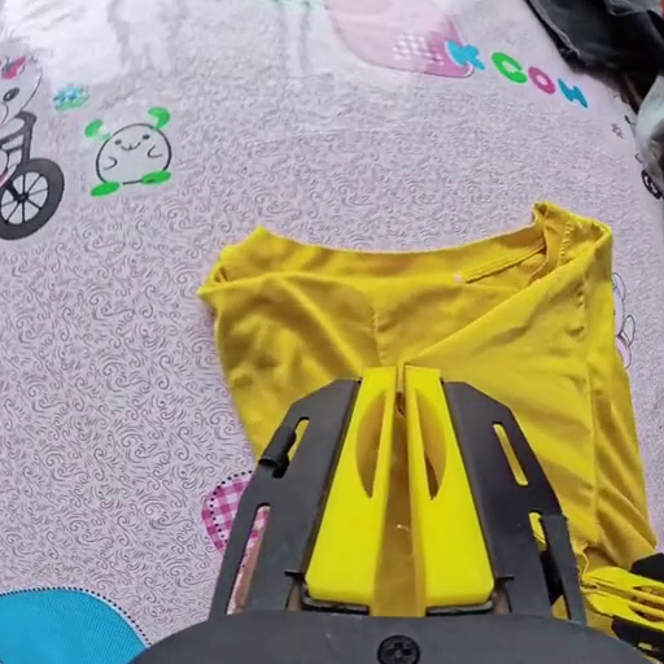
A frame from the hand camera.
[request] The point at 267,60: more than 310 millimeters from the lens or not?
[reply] nope
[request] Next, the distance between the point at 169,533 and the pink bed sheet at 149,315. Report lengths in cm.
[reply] about 11.1 centimeters
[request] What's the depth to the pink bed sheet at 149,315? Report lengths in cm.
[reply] about 17.6 centimeters
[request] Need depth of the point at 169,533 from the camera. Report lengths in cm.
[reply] about 16.3 centimeters
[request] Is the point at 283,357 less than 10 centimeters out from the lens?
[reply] nope
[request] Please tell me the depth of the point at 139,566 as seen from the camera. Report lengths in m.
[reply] about 0.156 meters
